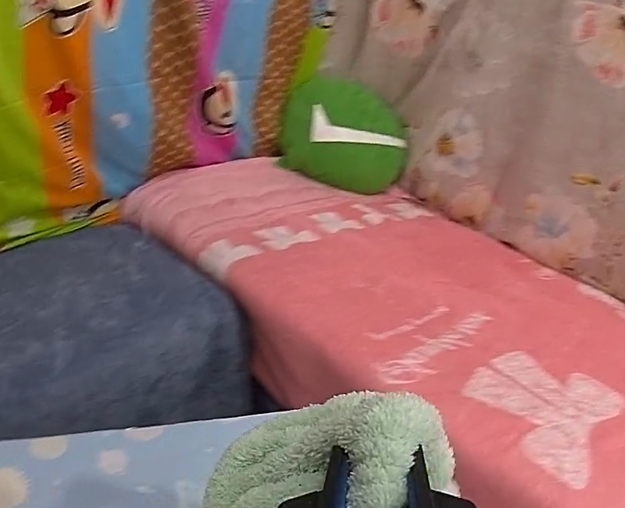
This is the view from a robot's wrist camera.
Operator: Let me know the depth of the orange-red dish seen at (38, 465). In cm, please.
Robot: No orange-red dish visible
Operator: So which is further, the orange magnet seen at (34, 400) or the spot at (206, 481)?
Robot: No orange magnet in this image
